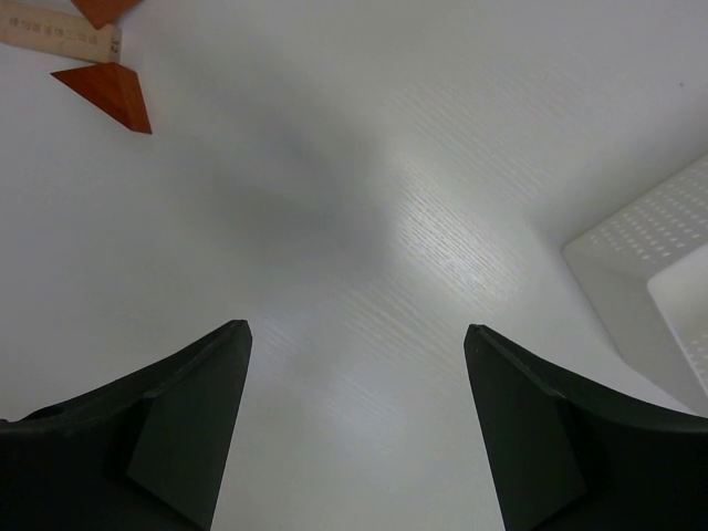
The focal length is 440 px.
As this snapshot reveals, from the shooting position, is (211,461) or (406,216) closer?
(211,461)

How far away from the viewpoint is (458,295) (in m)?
0.333

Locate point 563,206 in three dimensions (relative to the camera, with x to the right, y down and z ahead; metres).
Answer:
(0.148, -0.048, 0.319)

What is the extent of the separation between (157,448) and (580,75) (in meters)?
0.334

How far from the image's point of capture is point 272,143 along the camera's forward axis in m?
0.305

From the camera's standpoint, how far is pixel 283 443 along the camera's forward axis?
357 mm

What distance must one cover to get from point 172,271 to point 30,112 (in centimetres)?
14.2

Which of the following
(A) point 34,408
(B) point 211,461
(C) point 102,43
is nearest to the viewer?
(B) point 211,461

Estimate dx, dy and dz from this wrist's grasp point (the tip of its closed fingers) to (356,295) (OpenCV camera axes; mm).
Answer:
(-1, -3, 182)

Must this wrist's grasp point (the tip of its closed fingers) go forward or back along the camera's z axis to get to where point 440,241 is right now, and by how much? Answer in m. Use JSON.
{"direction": "forward", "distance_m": 0.174}

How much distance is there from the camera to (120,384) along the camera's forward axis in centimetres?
9.2

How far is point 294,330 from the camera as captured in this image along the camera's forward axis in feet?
1.101

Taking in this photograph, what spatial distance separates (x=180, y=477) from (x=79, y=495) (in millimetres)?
35

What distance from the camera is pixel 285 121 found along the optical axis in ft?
0.989

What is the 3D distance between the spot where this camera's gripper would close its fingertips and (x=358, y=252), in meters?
0.178

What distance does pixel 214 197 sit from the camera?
312mm

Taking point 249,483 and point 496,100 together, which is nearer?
point 496,100

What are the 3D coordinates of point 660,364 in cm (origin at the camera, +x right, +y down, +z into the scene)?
(19.6, 6.1, 28.2)

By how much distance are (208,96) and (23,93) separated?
0.125m

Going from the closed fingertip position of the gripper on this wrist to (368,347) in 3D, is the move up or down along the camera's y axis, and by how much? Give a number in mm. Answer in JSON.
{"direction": "down", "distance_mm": 38}

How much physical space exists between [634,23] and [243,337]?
32.8 cm

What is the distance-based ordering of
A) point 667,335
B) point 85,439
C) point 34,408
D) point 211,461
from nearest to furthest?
point 85,439 → point 211,461 → point 667,335 → point 34,408

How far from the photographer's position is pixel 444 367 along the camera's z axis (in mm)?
346

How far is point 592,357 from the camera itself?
1.138 ft

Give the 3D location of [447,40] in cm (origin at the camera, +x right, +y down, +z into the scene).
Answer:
(5.8, -15.6, 29.2)

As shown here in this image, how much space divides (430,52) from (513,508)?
28.0 cm

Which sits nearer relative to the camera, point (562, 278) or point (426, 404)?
point (562, 278)
